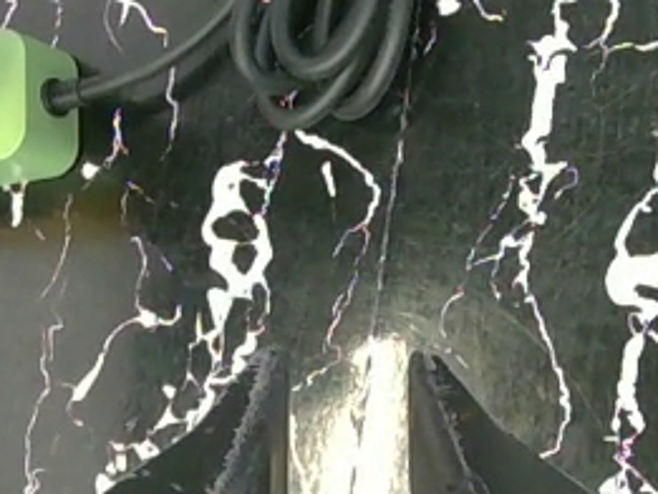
Question: Is it the point at (16, 26) or the point at (439, 66) that's farther from the camera?
Answer: The point at (16, 26) is deeper.

Question: Please report the distance between the lens and the point at (253, 137). Report lengths in centimetres.
Answer: 32.5 centimeters from the camera.

Question: I'd like to know which is nearer the camera: the point at (11, 376) or the point at (485, 492).
Answer: The point at (485, 492).

Question: What is the direct line distance between the point at (11, 376) and the point at (379, 442)? Report lengths in centimetres.
Answer: Estimated: 13.9 centimeters.

Question: Estimate, in the real 3D scene, the distance from the point at (565, 238) to the point at (253, 137). Report lengths in centimetres.
Answer: My estimate is 10.7 centimeters.

Question: How far is the point at (439, 66) to the point at (16, 26)? Report lengths in centimetres.
Answer: Roughly 16.6 centimeters.

